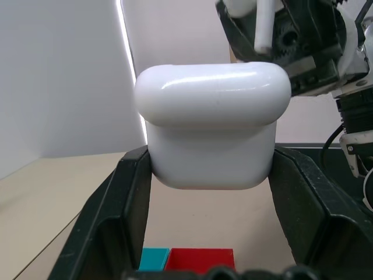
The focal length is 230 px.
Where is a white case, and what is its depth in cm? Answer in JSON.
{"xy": [212, 125], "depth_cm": 7.5}
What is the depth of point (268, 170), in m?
0.087
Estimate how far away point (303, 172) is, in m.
0.069
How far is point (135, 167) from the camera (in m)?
0.077
